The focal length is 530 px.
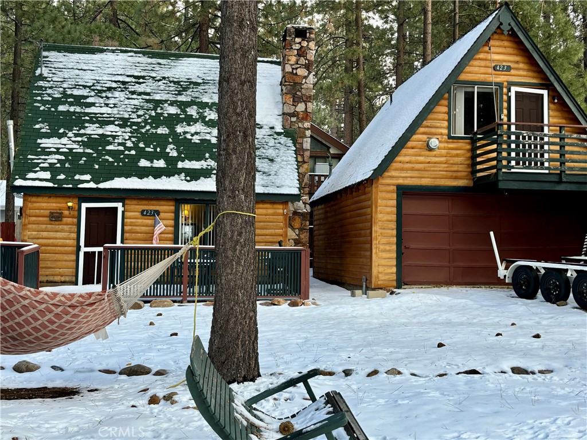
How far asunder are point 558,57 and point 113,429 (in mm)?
21444

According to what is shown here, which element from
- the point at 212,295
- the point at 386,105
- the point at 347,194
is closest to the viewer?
the point at 212,295

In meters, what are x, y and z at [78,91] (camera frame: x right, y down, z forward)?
(-6.37, -3.80, 15.65)

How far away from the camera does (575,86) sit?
67.4 feet

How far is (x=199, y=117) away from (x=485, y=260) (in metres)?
9.16

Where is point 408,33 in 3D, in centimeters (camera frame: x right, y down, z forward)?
(667, -1083, 3062)

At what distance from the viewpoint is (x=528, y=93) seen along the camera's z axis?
1440 centimetres

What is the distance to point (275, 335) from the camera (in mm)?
7789

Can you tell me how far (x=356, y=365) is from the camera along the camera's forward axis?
5949mm

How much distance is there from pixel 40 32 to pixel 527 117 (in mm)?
18911

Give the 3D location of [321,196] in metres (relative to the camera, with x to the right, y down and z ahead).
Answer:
(0.99, -0.82, 18.73)

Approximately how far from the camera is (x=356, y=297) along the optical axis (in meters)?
12.6

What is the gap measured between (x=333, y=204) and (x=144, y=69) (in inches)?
301

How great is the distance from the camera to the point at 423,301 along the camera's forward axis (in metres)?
11.3

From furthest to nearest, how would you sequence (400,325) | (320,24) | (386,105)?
(320,24)
(386,105)
(400,325)

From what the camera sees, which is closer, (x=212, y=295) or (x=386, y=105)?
(x=212, y=295)

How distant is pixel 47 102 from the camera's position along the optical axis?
15.1 m

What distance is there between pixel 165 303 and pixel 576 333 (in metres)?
7.32

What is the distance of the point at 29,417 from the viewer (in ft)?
14.8

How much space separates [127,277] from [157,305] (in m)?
1.04

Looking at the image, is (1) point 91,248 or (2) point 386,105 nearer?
(1) point 91,248

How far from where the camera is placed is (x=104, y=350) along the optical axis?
7023 millimetres

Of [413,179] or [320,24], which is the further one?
[320,24]
